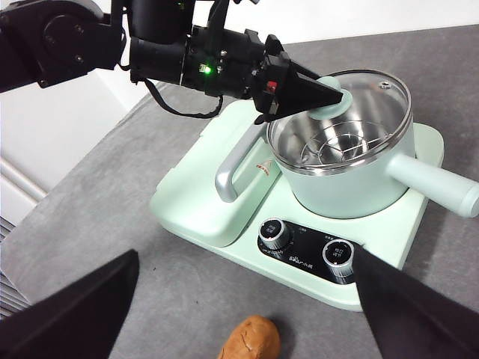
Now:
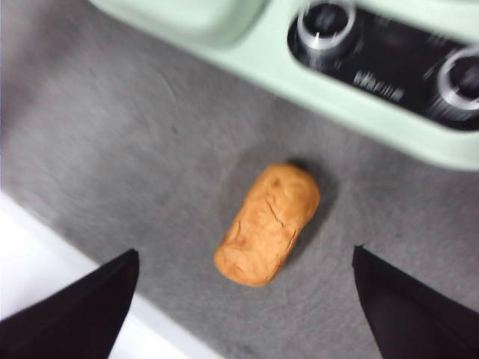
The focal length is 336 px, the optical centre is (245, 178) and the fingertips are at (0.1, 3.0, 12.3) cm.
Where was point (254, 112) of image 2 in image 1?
[246, 288]
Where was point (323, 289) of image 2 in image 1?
out of view
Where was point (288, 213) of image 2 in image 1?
[253, 342]
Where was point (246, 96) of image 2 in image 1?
[242, 277]
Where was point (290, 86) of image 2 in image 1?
[258, 264]
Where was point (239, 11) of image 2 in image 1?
[233, 228]
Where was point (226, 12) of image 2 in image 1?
[224, 227]
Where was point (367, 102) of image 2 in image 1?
[296, 271]
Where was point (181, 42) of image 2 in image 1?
[206, 246]
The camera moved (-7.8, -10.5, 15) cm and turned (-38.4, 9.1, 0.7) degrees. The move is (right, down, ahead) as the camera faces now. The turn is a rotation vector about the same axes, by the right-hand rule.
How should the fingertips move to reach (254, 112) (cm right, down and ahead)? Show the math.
Same point in image 1: (246, 288)
Lens distortion: small
With the camera's turn undone = (246, 288) rotated by (38.4, -9.1, -0.7) degrees = (190, 54)
Shift in x = 190 - 254 = -64 px
Pixels from centre = 190 - 245 = -55 px
Depth = (focal length × move right - pixels from centre × move ahead) / shift = (336 × (-7.8) - (-55) × 15) / (-64) = (-2620.8 - (-825)) / (-64) = -1795.8 / (-64) = 28.1 cm
Right of the camera = (x - centre x) × depth / focal length = (254 - 245) × 28.1 / 336 = 0.8 cm
Down from the camera = (y - centre y) × depth / focal length = (112 - 178) × 28.1 / 336 = -5.5 cm
Offset = (right, down, depth) - fingertips = (0.8, -5.5, 28.1) - (0.1, 3.0, 12.3) = (0.7, -8.5, 15.8) cm
Is that point where the fingertips would close? no
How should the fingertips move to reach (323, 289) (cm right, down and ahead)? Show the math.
Same point in image 1: out of view, so can't triangulate
Estimated depth ≈ 25.5 cm
Right of the camera = (x - centre x) × depth / focal length = (323 - 245) × 25.5 / 336 = 5.9 cm
Down from the camera = (y - centre y) × depth / focal length = (289 - 178) × 25.5 / 336 = 8.4 cm
Offset = (right, down, depth) - fingertips = (5.9, 8.4, 25.5) - (0.1, 3.0, 12.3) = (5.8, 5.4, 13.2) cm
Is that point where the fingertips would close? no
